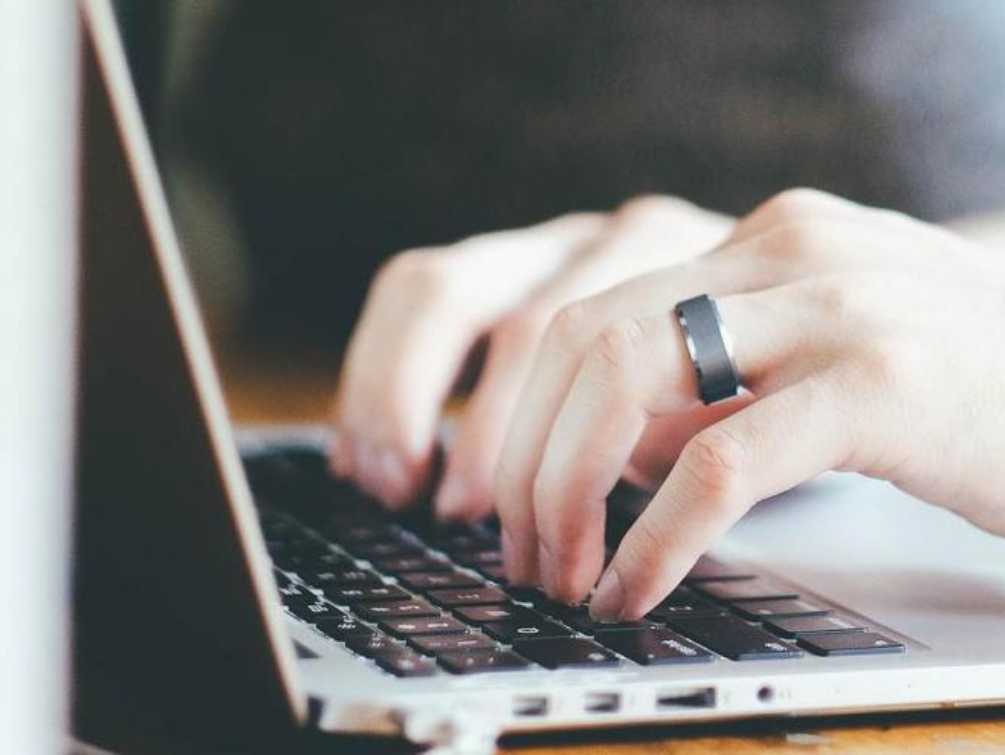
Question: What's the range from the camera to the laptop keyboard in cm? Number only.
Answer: 63.9

